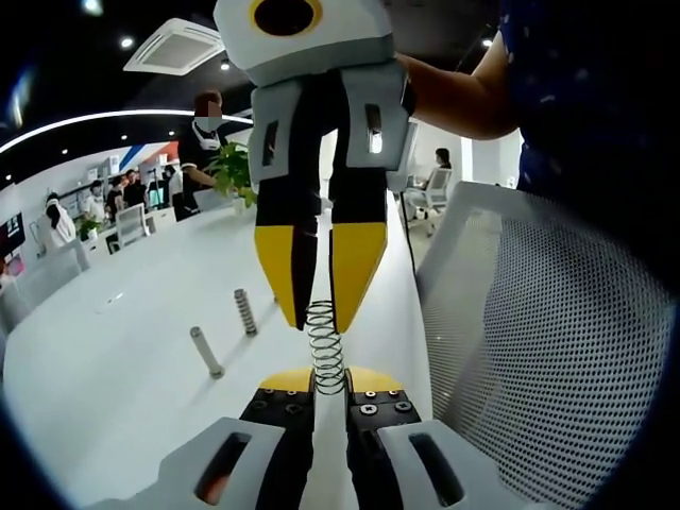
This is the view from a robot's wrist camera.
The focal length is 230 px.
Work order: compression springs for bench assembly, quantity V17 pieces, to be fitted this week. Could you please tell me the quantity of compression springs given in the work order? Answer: The work order gives a quantity of V17 pieces.
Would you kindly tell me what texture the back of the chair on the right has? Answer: It has a mesh texture with many small holes.
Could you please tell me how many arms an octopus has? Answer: An octopus has eight arms.
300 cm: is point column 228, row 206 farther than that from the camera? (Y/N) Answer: N
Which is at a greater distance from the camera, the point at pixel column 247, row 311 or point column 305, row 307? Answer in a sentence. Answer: Of the point at pixel column 247, row 311 and point column 305, row 307, the more distant from the viewpoint is the point at pixel column 247, row 311.
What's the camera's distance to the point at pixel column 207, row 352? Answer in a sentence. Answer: The scene depth at the point at pixel column 207, row 352 is 16.8 cm.
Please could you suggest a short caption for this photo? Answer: Two yellow-tipped grippers hold a metal spring in a busy office.
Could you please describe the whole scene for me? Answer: Two grey and black grippers with yellow tips meet at a coiled metal spring above a long white table, where small upright posts are standing. A person in a dark blue patterned top is close by on the right, next to a mesh-backed chair. Behind them is an office with a potted plant, several people and a dark ceiling with lights.
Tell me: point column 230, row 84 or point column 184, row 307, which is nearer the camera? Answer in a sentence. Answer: From the camera's viewpoint, the closer of point column 230, row 84 and point column 184, row 307 is point column 184, row 307.
